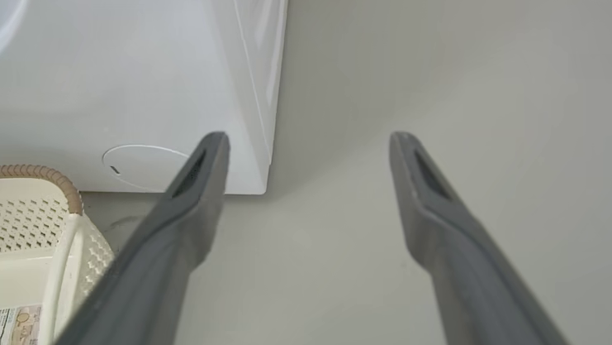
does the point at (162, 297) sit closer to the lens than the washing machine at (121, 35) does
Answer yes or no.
yes
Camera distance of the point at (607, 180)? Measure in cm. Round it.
51
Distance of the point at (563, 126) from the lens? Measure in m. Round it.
0.55
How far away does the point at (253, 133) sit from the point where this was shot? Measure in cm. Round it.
41
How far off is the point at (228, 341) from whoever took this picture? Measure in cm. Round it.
45
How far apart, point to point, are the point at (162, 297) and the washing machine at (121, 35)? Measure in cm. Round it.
26
